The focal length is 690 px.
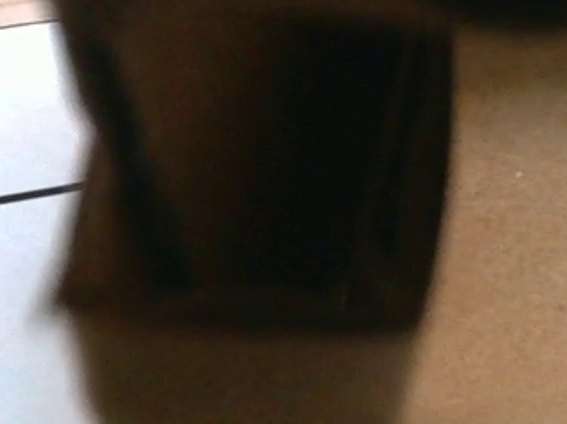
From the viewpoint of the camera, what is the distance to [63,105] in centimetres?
28.8

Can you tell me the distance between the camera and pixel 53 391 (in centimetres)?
21.5

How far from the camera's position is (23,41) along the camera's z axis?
0.311 metres

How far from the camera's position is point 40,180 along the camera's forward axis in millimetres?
265
